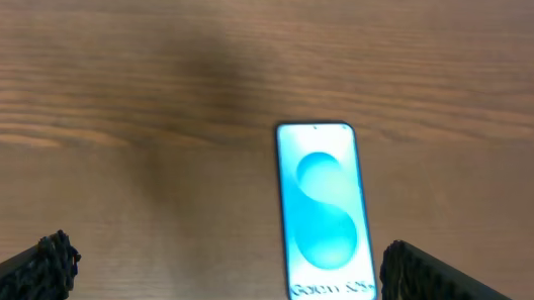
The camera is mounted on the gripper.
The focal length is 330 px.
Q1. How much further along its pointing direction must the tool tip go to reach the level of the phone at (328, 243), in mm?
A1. 141 mm in the pointing direction.

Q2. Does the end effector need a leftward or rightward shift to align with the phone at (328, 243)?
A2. Going by the photo, right.

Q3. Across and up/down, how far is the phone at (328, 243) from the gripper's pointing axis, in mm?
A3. Move 85 mm right and 126 mm down.

